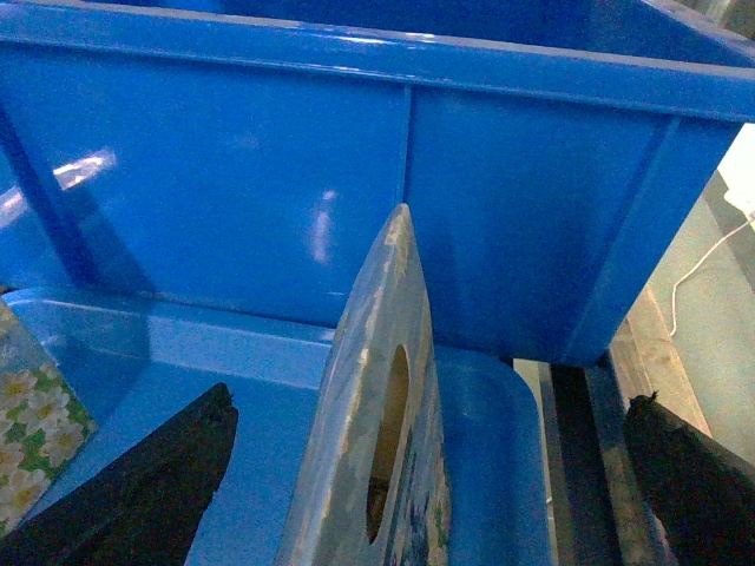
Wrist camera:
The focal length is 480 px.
* **the large blue bin @ column 549, row 135 vertical misalignment, end effector frame:** 1.3 inches up
* **the large blue bin @ column 549, row 135 camera range:** 7.0 inches
* **L/R of the large blue bin @ column 549, row 135 w.r.t. gripper:** right
